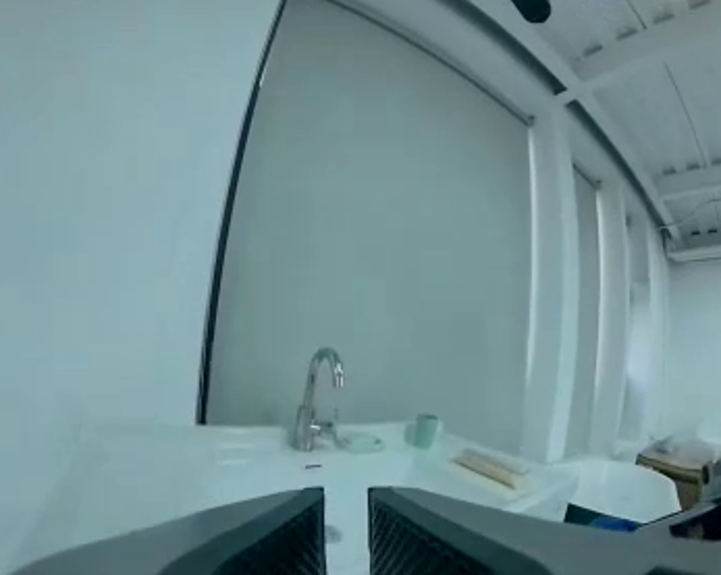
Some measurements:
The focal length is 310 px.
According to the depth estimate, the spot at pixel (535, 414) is 154 cm from the camera.
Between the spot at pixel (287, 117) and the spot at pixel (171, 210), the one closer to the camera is the spot at pixel (171, 210).
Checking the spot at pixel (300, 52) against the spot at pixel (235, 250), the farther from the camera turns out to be the spot at pixel (300, 52).
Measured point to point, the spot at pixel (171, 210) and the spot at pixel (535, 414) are 189 cm apart.
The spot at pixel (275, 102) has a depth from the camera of 105 cm.
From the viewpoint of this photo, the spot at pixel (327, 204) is 109 cm away.
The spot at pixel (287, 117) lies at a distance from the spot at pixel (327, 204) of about 35 cm.
